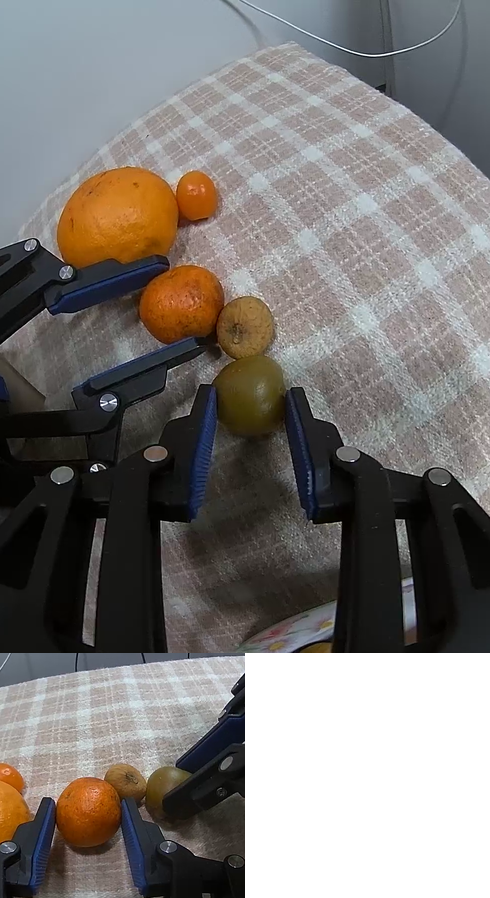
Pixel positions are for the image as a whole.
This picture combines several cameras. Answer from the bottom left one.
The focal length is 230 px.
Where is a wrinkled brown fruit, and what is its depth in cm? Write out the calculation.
Location: (126, 783)
Opposite edges: (112, 765), (142, 798)
Size in pixels = sqrt((142 - 112)^2 + (798 - 765)^2) = 45 px
Actual size: about 2.7 cm
Distance from the camera = focal length * actual size / size in pixels = 230 * 2.7 / 45 = 13.8 cm
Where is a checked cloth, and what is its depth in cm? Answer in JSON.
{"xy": [93, 706], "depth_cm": 21.5}
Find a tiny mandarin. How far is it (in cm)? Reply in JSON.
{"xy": [6, 775], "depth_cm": 15.0}
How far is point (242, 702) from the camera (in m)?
0.108
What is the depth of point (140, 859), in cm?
7.6
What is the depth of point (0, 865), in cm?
6.7
